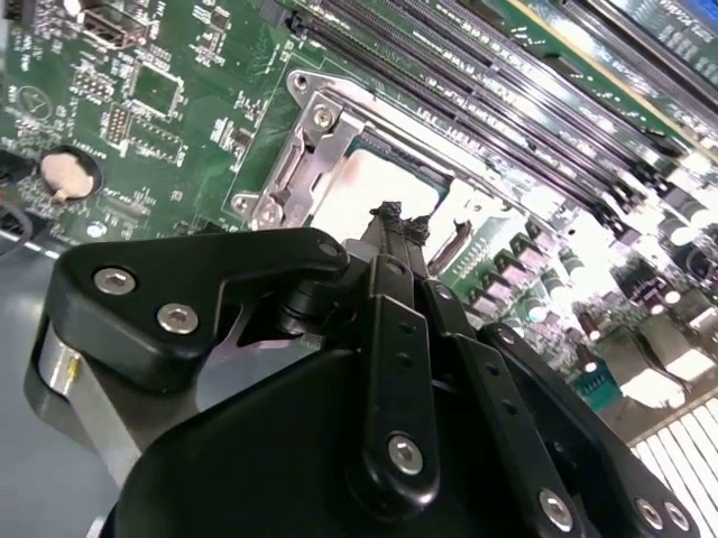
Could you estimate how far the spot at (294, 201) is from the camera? 0.178 m
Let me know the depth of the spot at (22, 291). 0.180 m
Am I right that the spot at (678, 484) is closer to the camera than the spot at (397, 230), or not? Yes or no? No
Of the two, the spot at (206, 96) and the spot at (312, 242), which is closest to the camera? The spot at (312, 242)
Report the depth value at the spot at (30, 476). 0.279 m
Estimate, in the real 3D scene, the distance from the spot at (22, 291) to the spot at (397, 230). 0.155 m
